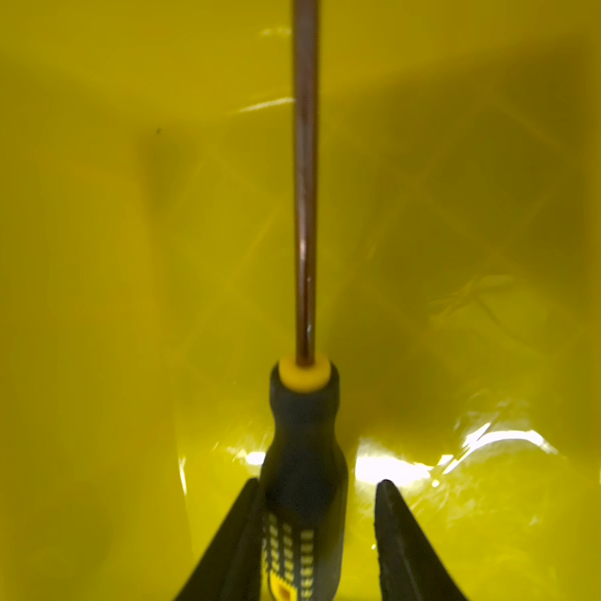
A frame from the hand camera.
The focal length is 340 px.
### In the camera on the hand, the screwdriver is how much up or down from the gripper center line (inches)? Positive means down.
-0.6

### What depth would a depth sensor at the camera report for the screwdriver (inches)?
3.3

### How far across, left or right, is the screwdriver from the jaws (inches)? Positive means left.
+0.3

